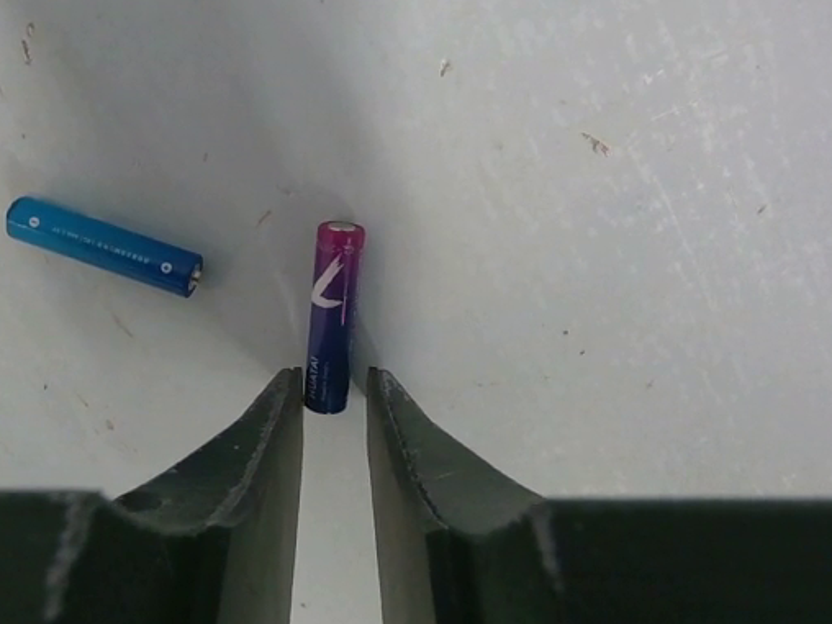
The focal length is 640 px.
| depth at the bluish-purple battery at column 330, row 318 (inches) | 5 |
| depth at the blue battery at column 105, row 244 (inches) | 6 |
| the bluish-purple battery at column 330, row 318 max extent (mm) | 45 |
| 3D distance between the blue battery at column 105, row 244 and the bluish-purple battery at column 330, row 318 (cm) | 5 |
